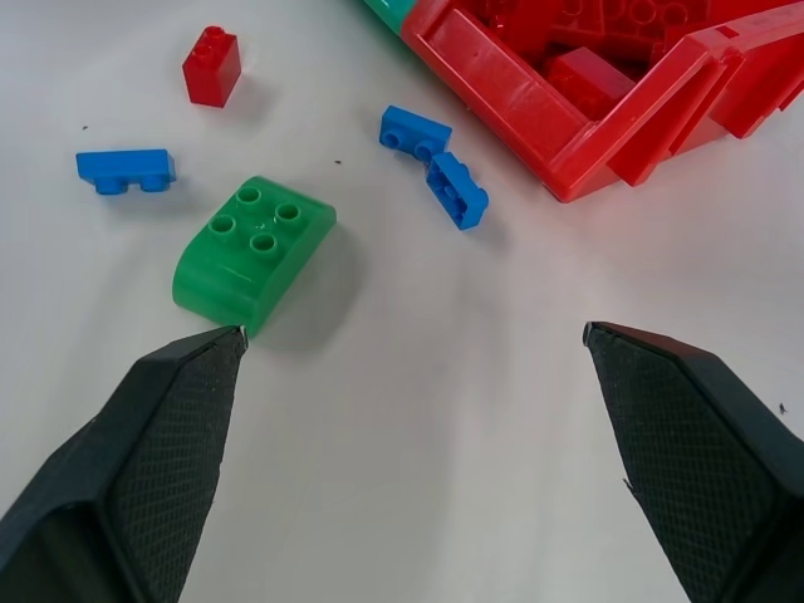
How far back from the lens is the red block @ <210, 68> in millimetres?

223 mm

How much is the width of the red block @ <210, 68> in millimetres?

27 mm

